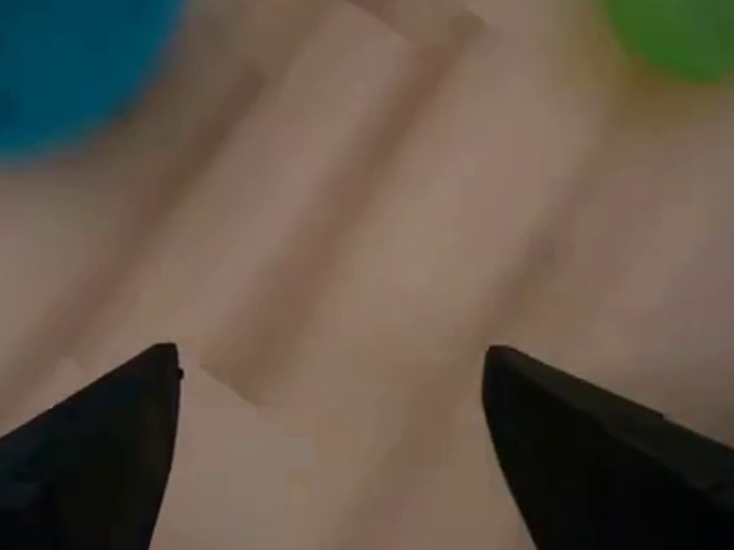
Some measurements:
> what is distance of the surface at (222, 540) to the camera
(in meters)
It's about 0.242 m away.
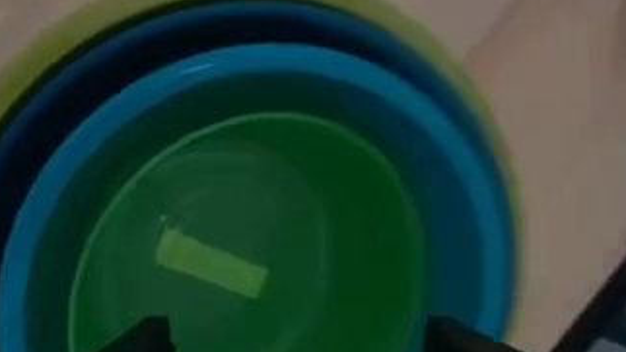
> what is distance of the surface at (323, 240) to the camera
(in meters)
It's about 0.238 m away.
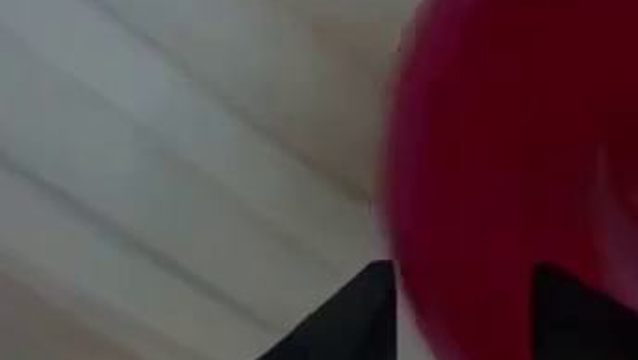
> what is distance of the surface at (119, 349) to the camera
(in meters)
It's about 0.141 m away.
